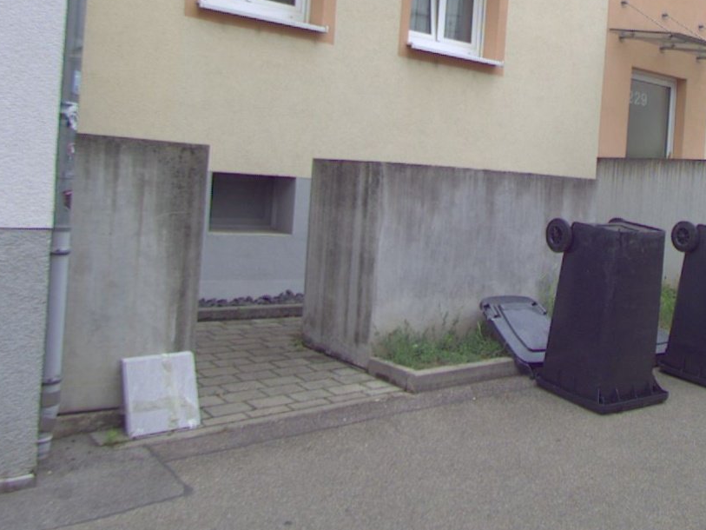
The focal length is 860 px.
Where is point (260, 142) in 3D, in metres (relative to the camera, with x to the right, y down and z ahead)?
(-0.78, -1.00, 7.42)

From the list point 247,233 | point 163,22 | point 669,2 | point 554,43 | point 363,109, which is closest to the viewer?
point 163,22

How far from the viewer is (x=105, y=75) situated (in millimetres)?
6718

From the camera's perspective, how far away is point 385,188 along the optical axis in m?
5.34

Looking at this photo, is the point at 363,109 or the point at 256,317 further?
the point at 363,109

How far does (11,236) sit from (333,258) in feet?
8.36

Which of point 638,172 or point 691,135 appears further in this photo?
point 691,135

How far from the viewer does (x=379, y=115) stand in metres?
8.08

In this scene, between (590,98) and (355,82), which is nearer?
(355,82)

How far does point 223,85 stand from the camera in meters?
7.22

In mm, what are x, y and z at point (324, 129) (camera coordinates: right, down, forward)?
(-251, -1173, 7784)

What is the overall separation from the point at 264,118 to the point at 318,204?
5.80ft

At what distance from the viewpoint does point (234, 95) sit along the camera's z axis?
7.28 m

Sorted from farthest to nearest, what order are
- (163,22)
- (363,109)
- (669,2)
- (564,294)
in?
(669,2)
(363,109)
(163,22)
(564,294)

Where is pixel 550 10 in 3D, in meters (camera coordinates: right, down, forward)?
(2.15, -2.67, 9.08)

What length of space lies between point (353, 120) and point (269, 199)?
1.03 m

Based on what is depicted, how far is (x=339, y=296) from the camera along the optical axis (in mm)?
5743

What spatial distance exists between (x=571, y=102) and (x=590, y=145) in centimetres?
56

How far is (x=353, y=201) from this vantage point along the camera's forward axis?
5624mm

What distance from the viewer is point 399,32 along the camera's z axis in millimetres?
8105

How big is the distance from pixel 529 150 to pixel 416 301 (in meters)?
4.16

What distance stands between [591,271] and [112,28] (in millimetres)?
4068

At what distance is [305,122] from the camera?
25.1ft
